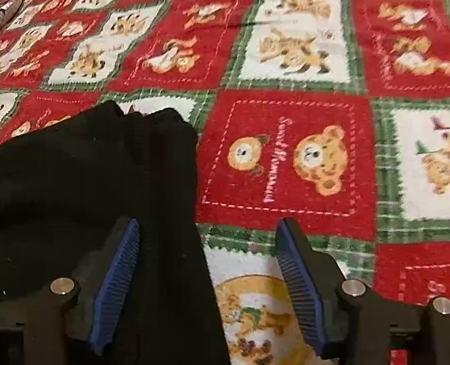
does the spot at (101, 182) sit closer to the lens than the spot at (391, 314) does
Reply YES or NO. NO
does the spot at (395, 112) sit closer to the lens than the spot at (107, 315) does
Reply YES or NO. NO
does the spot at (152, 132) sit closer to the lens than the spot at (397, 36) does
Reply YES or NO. YES
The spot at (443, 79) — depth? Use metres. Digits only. 0.174
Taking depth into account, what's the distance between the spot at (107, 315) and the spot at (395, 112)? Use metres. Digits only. 0.177
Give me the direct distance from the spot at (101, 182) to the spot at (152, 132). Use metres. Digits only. 0.039
